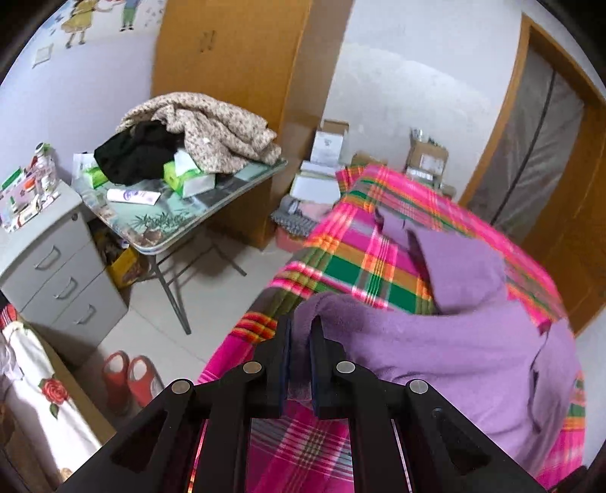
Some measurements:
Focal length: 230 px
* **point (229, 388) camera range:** 65 millimetres
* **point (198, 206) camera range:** 497 millimetres
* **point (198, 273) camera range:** 1043 millimetres
